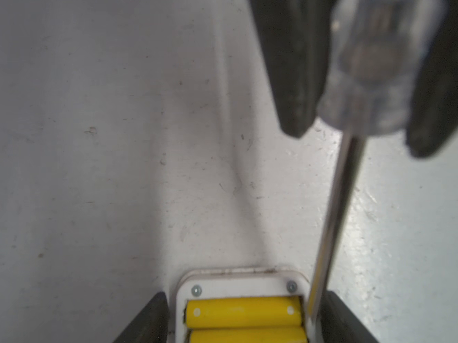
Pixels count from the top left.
the battery near (274,311) tip-to-tip length (mm): 45
sensor-to-battery near (274,311) distance (mm): 91
